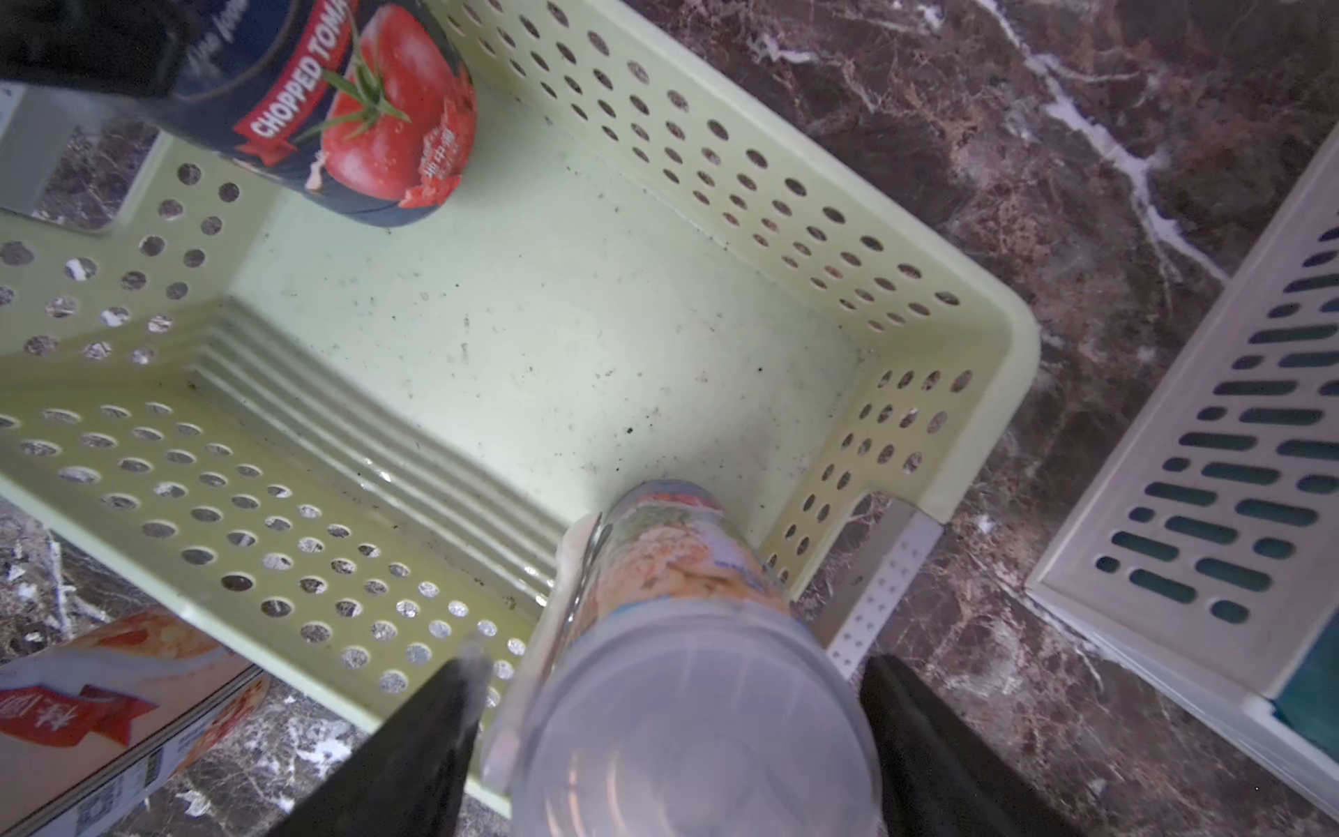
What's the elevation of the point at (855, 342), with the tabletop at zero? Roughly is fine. 0.00 m
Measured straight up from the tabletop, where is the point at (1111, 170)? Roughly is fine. 0.00 m
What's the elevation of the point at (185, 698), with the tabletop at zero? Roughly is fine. 0.04 m
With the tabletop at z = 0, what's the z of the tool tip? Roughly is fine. 0.13 m
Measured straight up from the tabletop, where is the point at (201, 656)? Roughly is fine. 0.03 m
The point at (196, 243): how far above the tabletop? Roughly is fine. 0.03 m
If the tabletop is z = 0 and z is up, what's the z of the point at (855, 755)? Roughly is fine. 0.15 m
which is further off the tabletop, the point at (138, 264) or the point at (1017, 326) the point at (1017, 326)
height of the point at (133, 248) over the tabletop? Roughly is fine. 0.05 m
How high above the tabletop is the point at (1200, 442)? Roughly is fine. 0.03 m
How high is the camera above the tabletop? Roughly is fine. 0.22 m
